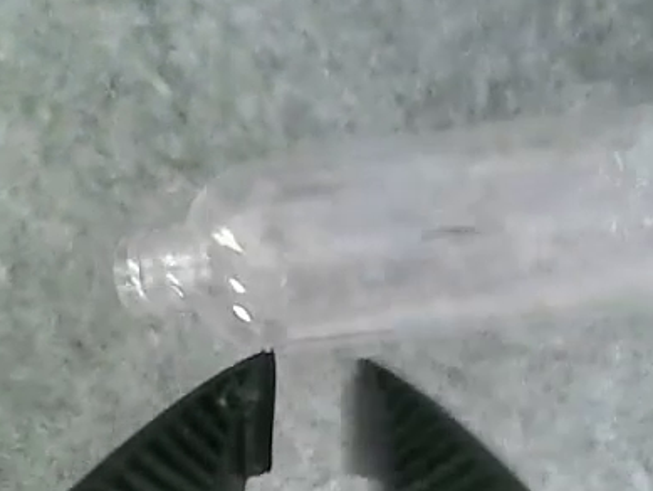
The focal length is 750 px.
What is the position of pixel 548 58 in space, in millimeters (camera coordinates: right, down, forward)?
(48, -40, 163)

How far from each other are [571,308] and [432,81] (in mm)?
68

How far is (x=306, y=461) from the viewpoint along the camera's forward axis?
21.7cm

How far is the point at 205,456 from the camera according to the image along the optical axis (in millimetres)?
109

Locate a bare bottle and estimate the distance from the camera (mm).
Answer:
(423, 232), 183 mm

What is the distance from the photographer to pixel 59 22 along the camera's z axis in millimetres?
169

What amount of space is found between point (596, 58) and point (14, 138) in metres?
0.133

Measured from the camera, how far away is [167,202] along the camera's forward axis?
0.607ft

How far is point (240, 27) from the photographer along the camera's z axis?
0.544 feet

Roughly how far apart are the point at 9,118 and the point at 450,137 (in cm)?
10.2

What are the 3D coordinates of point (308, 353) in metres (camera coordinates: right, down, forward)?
(-0.005, 0.029, 0.200)

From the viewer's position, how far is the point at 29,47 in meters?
0.172

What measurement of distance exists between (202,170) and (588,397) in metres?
0.117

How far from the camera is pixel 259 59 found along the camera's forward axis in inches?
6.63

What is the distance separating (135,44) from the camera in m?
0.170
